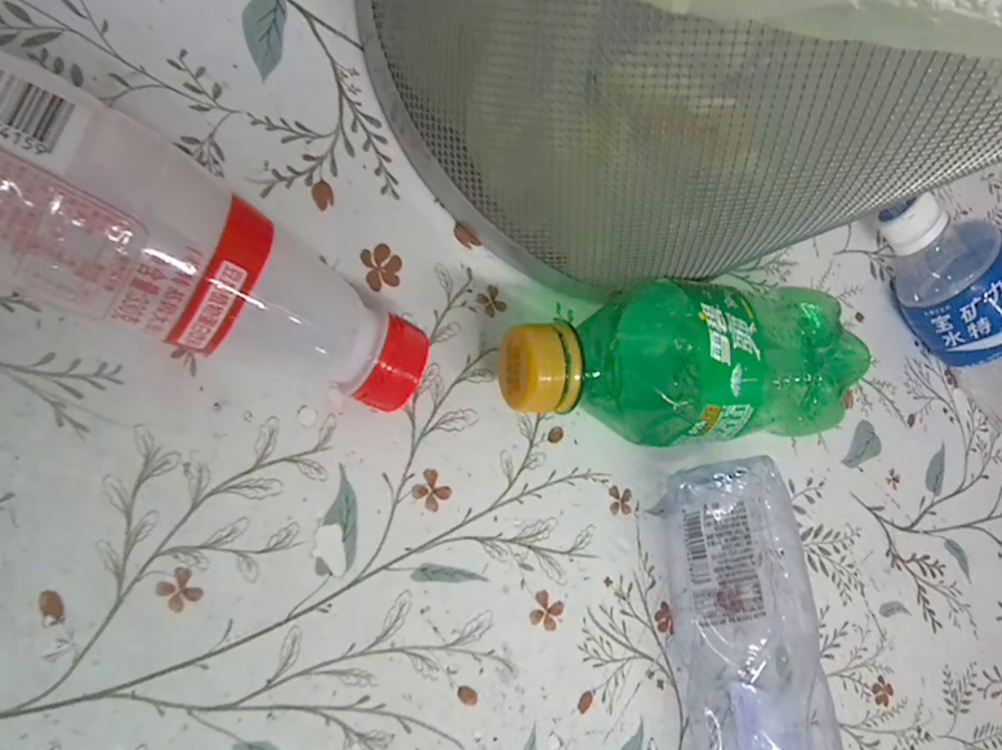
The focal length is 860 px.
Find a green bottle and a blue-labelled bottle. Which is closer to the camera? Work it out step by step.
Green bottle: pixel (693, 360), depth ≈ 32.1 cm
Blue-labelled bottle: pixel (967, 295), depth ≈ 44.4 cm
Depths: 32.1 < 44.4
Closer: green bottle
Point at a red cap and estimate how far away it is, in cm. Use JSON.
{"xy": [400, 360], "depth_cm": 28.6}
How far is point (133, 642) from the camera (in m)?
0.252
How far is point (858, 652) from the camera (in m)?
0.410
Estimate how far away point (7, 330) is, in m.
0.250
